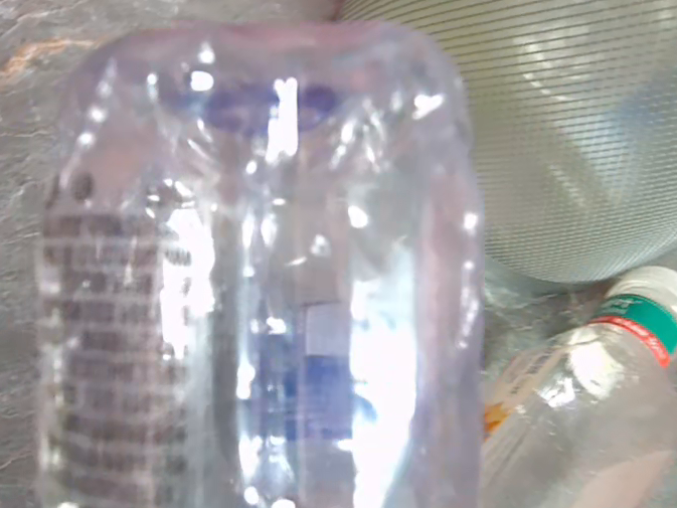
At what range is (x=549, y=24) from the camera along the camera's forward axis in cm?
25.5

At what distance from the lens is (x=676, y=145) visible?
267mm

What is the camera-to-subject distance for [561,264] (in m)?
0.34

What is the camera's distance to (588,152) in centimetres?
28.2

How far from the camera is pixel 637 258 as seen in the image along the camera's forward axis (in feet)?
1.12

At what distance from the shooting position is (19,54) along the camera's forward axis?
0.29m

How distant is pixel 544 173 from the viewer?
29.6cm

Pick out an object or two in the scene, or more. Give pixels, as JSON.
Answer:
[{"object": "clear bottle", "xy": [252, 372]}]

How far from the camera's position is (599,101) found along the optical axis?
0.26 metres
